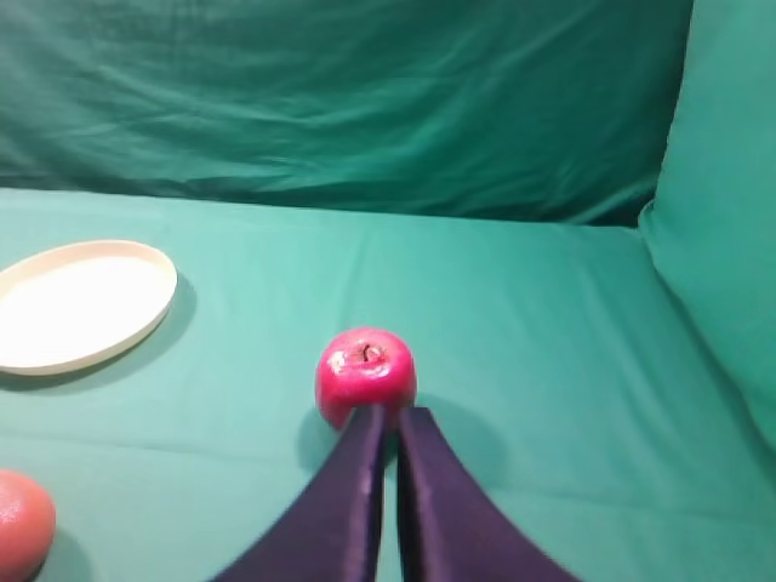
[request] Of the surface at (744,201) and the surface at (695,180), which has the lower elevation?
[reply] the surface at (695,180)
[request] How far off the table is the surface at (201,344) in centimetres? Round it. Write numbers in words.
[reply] zero centimetres
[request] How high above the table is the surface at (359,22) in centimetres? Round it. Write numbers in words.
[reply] twenty centimetres
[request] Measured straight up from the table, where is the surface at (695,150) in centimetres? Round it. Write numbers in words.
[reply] twelve centimetres
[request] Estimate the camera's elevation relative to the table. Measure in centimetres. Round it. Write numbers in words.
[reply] thirty-five centimetres
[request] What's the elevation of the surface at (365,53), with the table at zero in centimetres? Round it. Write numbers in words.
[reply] seventeen centimetres
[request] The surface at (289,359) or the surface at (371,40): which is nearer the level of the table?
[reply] the surface at (289,359)
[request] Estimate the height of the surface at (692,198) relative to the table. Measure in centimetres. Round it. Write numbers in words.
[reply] eight centimetres
